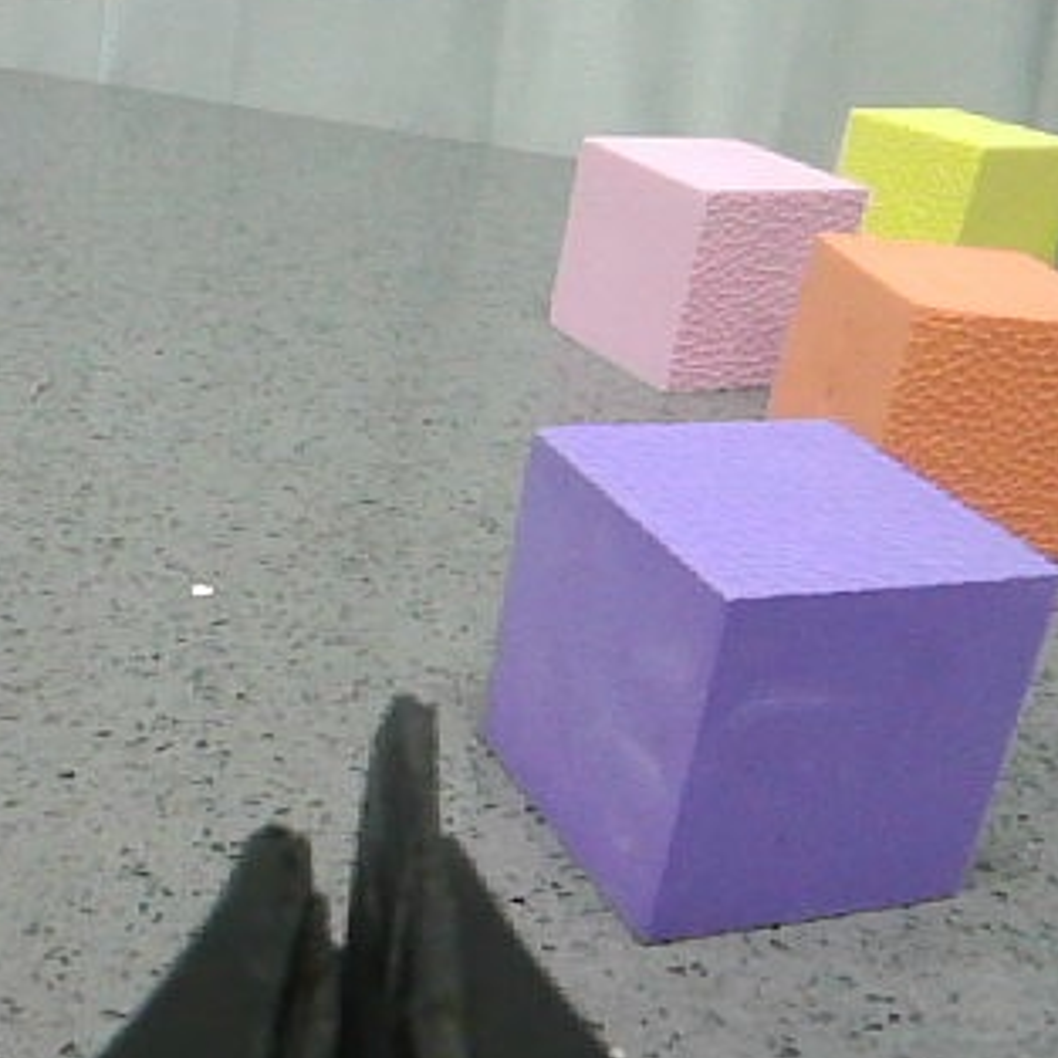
Query: If the fingers spread to 4cm, is the smooth block located at (768, 643) narrow enough for them?
Result: No
Query: Which way, right or left, should the smooth block located at (768, 643) be shifted to be centred horizontally in the image?
Result: Left
